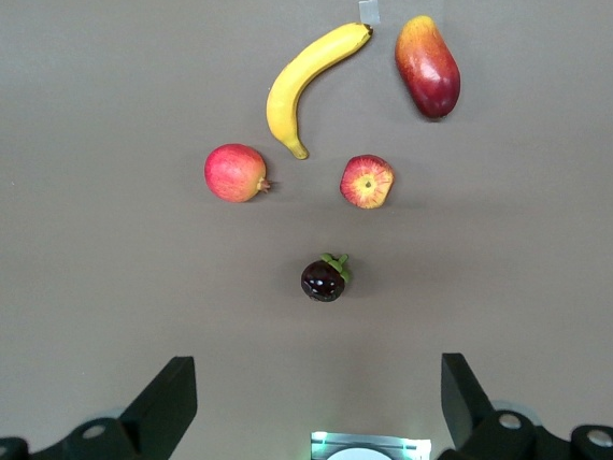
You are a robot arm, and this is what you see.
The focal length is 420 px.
Euclidean the small dark fruit at pixel (323, 279)–the curved yellow banana at pixel (289, 84) (metres) = 0.258
spatial distance the pinkish-red round fruit at pixel (236, 171) to the apple at pixel (367, 182) (metres) = 0.164
width across the pinkish-red round fruit at pixel (236, 171) (metres) = 0.076
the pinkish-red round fruit at pixel (236, 171) camera distance (metres) = 0.520
the oval red-and-yellow fruit at pixel (428, 67) width estimate (metres) = 0.063
the apple camera depth (metres) = 0.514
